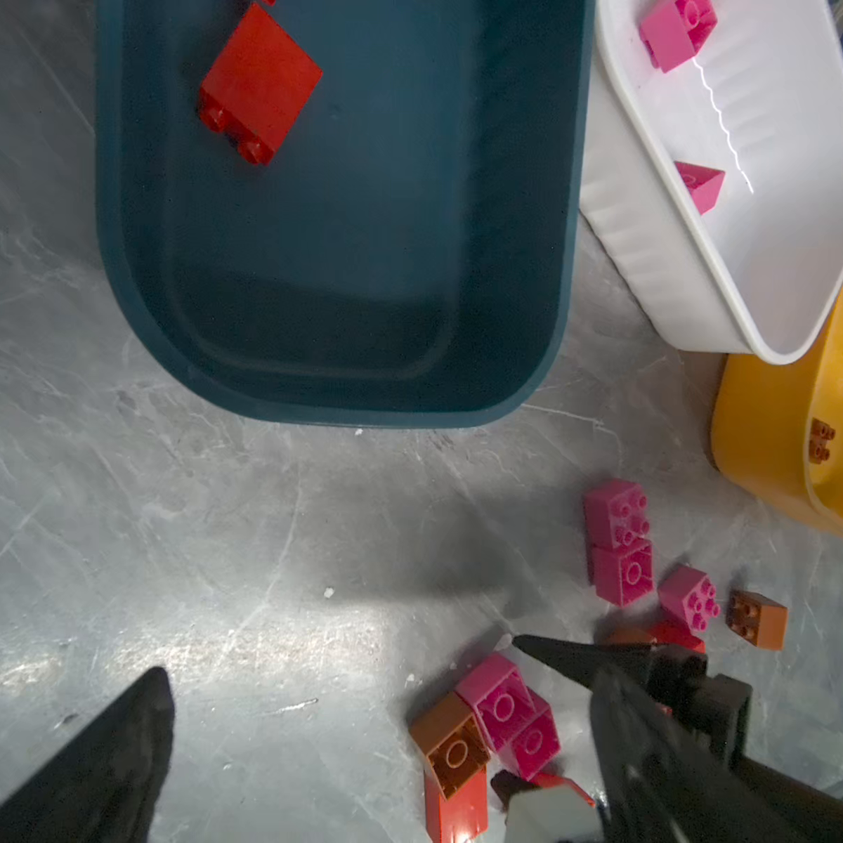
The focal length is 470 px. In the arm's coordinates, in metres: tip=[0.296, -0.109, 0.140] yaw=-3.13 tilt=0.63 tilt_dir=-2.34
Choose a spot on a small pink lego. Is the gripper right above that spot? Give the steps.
Small pink lego: pixel (688, 592)
Where the gripper would land: (261, 537)
Offset right in the picture ≈ 0.288 m
Offset up in the picture ≈ -0.067 m
Picture right, in the arm's axes = (cos(yaw), sin(yaw)) = (cos(-3.13), sin(-3.13)) = (-1.000, -0.012)
Picture up, in the arm's axes = (-sin(yaw), cos(yaw)) = (0.012, -1.000)
Move = offset right × picture right + offset up × picture up = 0.288 × (-1.000, -0.012) + (-0.067) × (0.012, -1.000) = (-0.289, 0.064) m
Target = tip + move = (0.296, -0.109) + (-0.289, 0.064) = (0.007, -0.045) m
Length of the move = √((-0.289)² + 0.064²) = 0.296 m
Lined up (within 0.02 m)? 0.296 ≥ 0.02, so no
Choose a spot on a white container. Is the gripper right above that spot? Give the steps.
White container: pixel (762, 74)
Where the gripper would land: (261, 537)
Offset right in the picture ≈ 0.302 m
Offset up in the picture ≈ 0.249 m
Picture right, in the arm's axes = (cos(yaw), sin(yaw)) = (cos(-3.13), sin(-3.13)) = (-1.000, -0.012)
Picture up, in the arm's axes = (-sin(yaw), cos(yaw)) = (0.012, -1.000)
Move = offset right × picture right + offset up × picture up = 0.302 × (-1.000, -0.012) + 0.249 × (0.012, -1.000) = (-0.299, -0.253) m
Target = tip + move = (0.296, -0.109) + (-0.299, -0.253) = (-0.003, -0.362) m
Length of the move = √((-0.299)² + (-0.253)²) = 0.392 m
Lined up (within 0.02 m)? 0.392 ≥ 0.02, so no
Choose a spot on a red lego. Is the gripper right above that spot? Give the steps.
Red lego: pixel (261, 80)
Where the gripper would land: (261, 537)
Offset right in the picture ≈ -0.004 m
Offset up in the picture ≈ 0.169 m
Picture right, in the arm's axes = (cos(yaw), sin(yaw)) = (cos(-3.13), sin(-3.13)) = (-1.000, -0.012)
Picture up, in the arm's axes = (-sin(yaw), cos(yaw)) = (0.012, -1.000)
Move = offset right × picture right + offset up × picture up = -0.004 × (-1.000, -0.012) + 0.169 × (0.012, -1.000) = (0.006, -0.169) m
Target = tip + move = (0.296, -0.109) + (0.006, -0.169) = (0.302, -0.278) m
Length of the move = √(0.006² + (-0.169)²) = 0.169 m
Lined up (within 0.02 m)? 0.169 ≥ 0.02, so no
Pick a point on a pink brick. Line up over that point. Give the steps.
Pink brick: pixel (617, 501)
Where the gripper would land: (261, 537)
Offset right in the picture ≈ 0.208 m
Offset up in the picture ≈ 0.000 m
Picture right, in the arm's axes = (cos(yaw), sin(yaw)) = (cos(-3.13), sin(-3.13)) = (-1.000, -0.012)
Picture up, in the arm's axes = (-sin(yaw), cos(yaw)) = (0.012, -1.000)
Move = offset right × picture right + offset up × picture up = 0.208 × (-1.000, -0.012) + 0.000 × (0.012, -1.000) = (-0.208, -0.002) m
Target = tip + move = (0.296, -0.109) + (-0.208, -0.002) = (0.088, -0.111) m
Length of the move = √((-0.208)² + (-0.002)²) = 0.208 m
Lined up before the move (within 0.02 m)? 0.208 ≥ 0.02, so no
